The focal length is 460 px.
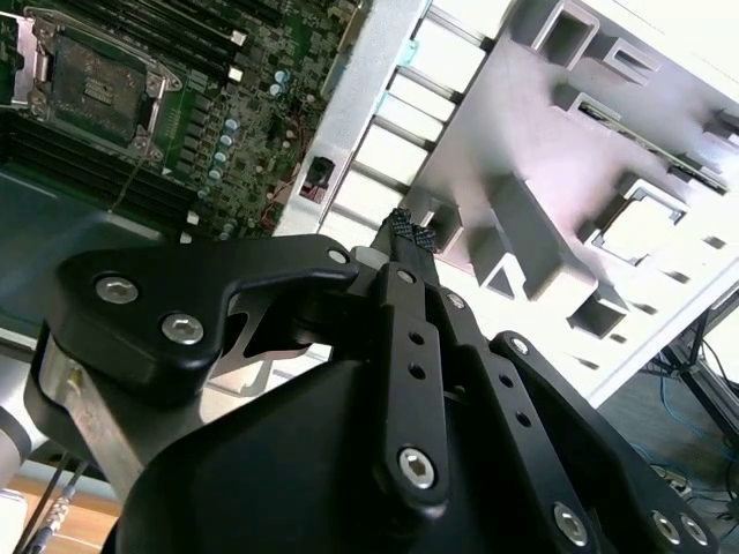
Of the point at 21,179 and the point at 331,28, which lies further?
the point at 21,179

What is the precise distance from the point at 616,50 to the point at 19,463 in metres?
0.567

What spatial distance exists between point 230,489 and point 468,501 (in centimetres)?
3.6

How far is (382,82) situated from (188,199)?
23.6cm

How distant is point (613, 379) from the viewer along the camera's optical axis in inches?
18.74

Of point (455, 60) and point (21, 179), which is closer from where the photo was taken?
point (455, 60)

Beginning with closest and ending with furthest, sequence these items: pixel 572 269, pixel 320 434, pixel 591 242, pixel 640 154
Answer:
pixel 320 434 < pixel 572 269 < pixel 640 154 < pixel 591 242

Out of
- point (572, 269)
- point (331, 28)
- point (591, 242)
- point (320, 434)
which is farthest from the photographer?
point (591, 242)

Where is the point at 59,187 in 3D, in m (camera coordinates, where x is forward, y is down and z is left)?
(0.353, -0.068, 0.240)

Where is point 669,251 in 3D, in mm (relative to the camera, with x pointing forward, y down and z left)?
(393, -21, -261)

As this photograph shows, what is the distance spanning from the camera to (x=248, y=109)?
319mm

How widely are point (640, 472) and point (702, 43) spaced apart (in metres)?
0.338

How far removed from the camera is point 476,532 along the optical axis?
0.215 ft

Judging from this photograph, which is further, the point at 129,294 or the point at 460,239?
the point at 460,239

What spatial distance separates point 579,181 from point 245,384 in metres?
0.287

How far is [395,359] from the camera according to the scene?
0.083 metres

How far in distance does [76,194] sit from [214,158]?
0.118 m

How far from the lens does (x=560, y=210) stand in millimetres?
369

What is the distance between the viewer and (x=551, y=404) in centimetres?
10.3

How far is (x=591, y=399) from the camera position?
0.493m

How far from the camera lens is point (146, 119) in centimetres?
32.3

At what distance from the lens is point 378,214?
0.382 m

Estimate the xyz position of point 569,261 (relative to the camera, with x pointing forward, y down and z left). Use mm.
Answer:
(244, -7, -108)
